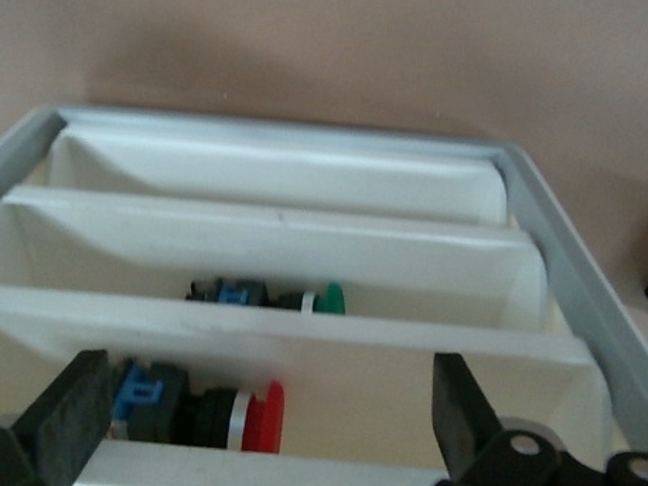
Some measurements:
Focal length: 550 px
### What is the fingertip distance to the drawer located at column 275, row 165?
Approximately 16.9 cm.

